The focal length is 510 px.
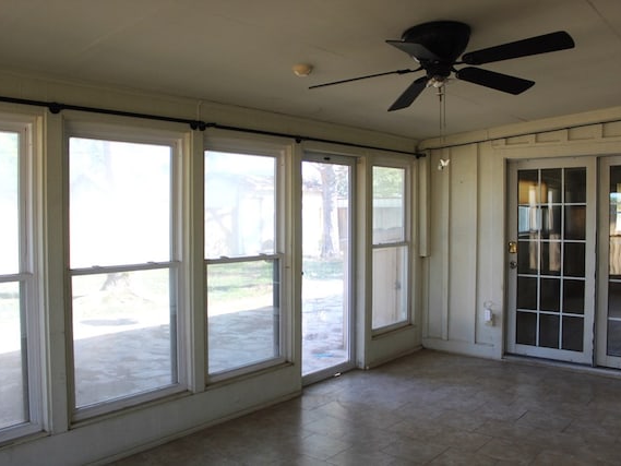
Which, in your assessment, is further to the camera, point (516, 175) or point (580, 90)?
point (516, 175)

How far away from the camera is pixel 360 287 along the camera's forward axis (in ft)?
17.7

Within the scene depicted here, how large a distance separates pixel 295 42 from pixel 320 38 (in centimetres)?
14

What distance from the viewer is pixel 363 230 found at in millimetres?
5373

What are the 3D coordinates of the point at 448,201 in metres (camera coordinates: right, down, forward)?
(1.61, -0.37, 6.01)

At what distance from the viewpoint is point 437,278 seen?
616cm

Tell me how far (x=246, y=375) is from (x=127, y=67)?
254cm

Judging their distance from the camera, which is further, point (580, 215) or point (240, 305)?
point (580, 215)

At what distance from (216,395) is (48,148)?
217 cm

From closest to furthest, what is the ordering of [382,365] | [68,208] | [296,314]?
[68,208] → [296,314] → [382,365]

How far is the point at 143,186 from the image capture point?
364 cm

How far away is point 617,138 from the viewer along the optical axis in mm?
4826

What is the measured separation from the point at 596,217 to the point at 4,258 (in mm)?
5127

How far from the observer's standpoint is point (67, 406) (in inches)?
126

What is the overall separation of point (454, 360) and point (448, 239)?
4.54 feet

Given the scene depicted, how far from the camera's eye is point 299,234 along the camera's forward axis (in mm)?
4617

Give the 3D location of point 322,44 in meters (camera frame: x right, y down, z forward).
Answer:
(0.07, -1.02, 2.78)

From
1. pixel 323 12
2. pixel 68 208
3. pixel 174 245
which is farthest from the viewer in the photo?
pixel 174 245

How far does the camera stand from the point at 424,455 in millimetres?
3448

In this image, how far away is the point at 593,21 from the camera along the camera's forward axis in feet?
8.44

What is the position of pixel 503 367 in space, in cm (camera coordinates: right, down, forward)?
(202, 141, 538)

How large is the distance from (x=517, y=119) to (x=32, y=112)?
14.0 ft

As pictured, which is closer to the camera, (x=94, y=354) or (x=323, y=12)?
(x=323, y=12)
